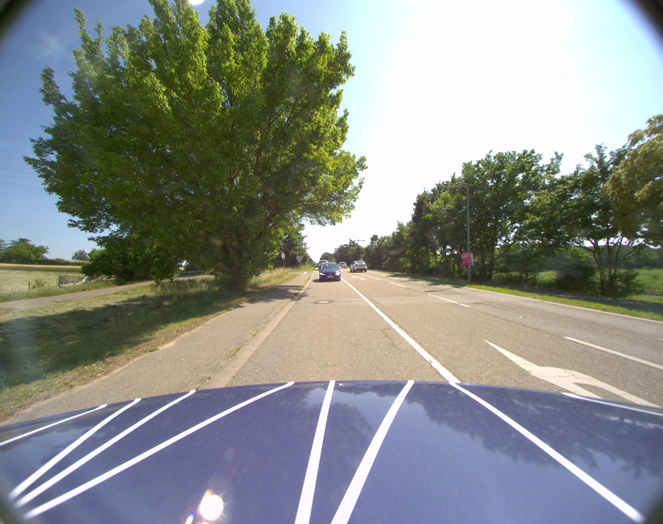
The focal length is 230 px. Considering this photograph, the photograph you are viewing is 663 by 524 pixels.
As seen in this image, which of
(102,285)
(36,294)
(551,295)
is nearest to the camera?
(551,295)

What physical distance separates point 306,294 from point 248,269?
368cm

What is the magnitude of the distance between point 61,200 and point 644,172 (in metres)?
23.1

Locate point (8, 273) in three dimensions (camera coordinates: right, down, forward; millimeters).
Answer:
(-80339, 2285, 57649)

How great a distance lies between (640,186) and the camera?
927 cm

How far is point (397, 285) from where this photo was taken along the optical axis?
15.4m

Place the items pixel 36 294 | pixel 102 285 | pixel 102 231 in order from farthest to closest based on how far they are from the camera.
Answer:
1. pixel 102 285
2. pixel 36 294
3. pixel 102 231

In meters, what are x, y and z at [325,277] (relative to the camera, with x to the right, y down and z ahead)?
(-0.56, 1.02, 18.53)

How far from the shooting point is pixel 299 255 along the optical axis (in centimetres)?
4404

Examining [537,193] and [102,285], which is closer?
[537,193]

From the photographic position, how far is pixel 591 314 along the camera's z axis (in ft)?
22.1

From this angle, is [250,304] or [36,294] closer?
[250,304]

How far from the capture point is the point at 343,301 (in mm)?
9835

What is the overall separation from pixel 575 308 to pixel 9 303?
3509 centimetres

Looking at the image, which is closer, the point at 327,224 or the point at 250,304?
the point at 250,304

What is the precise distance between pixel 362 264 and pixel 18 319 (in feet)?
92.8

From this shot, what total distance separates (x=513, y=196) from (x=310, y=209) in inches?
593

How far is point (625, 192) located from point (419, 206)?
60.7ft

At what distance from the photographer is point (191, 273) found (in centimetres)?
4026

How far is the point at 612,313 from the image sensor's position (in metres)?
7.22

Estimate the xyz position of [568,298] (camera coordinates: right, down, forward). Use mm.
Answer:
(11342, 1655, 11205)

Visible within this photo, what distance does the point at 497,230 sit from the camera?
64.7 ft

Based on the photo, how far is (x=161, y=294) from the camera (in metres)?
18.4
